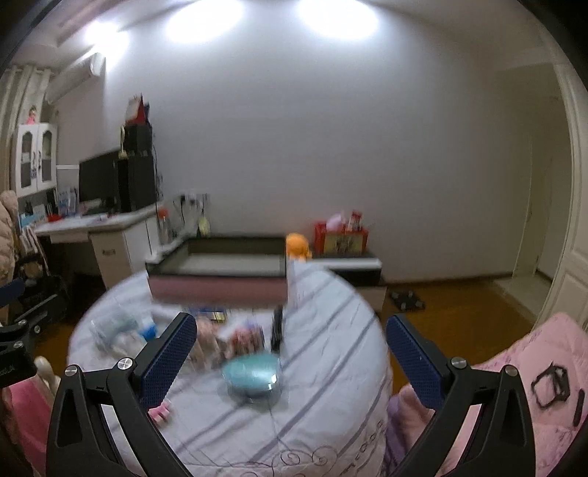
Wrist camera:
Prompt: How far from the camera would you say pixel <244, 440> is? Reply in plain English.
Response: Estimated at 167 mm.

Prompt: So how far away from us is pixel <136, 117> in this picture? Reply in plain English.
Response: About 1016 mm.

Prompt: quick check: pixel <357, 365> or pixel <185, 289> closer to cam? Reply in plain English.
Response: Pixel <357, 365>, it seems.

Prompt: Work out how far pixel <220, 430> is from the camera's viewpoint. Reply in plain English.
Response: It's roughly 175 mm from the lens.

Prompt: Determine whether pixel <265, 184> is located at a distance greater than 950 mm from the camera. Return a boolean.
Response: True

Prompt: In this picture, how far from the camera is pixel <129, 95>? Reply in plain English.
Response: The camera is 1140 mm from pixel <129, 95>.

